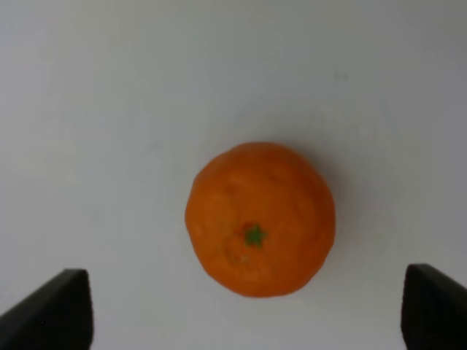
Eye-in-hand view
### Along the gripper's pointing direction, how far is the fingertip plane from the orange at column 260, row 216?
Approx. 6.8 centimeters.

